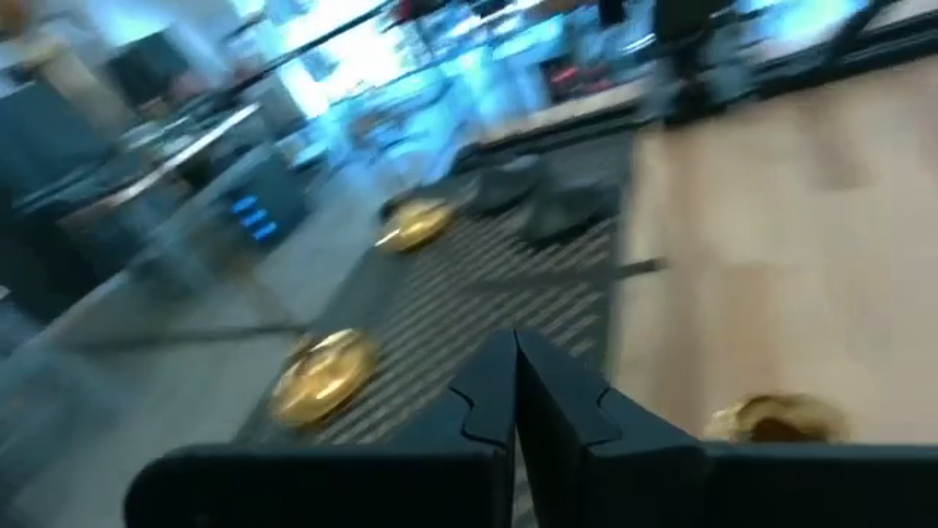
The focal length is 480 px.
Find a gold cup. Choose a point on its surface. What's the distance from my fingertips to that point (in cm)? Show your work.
Where the fingertips would meet: at (516, 352), depth ≈ 11.0 cm
Gold cup: at (330, 365), depth ≈ 27.8 cm
Ahead = object depth - fingertip depth = 27.8 - 11.0 = 16.8 cm
Right of the fingertips ≈ -9.3 cm
Down from the fingertips ≈ 3.7 cm
Straight-line distance = √(ahead² + right² + down²) = √(16.8² + (-9.3)² + 3.7²) = 19.6 cm
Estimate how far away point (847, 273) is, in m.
0.359
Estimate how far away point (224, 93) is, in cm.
381.5
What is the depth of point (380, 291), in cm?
34.9
